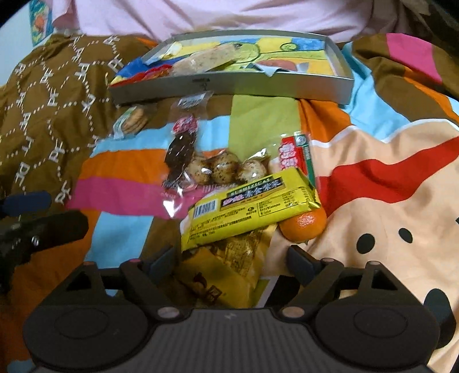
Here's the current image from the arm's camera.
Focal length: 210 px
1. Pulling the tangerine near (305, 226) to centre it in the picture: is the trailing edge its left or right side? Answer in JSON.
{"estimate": "right"}
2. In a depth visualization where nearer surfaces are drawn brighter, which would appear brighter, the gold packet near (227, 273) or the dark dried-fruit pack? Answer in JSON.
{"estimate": "the gold packet"}
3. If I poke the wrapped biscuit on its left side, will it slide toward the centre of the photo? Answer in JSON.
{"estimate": "yes"}
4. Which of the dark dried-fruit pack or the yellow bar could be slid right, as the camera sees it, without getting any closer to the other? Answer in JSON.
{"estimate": "the yellow bar"}
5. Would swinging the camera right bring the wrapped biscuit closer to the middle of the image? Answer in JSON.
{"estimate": "no"}
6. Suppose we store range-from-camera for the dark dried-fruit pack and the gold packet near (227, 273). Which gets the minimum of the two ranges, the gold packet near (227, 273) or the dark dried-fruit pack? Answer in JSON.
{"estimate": "the gold packet"}
